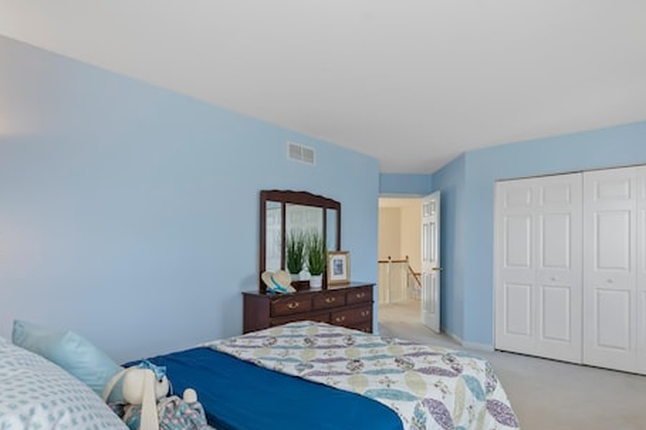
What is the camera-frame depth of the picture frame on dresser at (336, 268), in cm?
437.5
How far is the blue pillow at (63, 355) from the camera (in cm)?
122.5
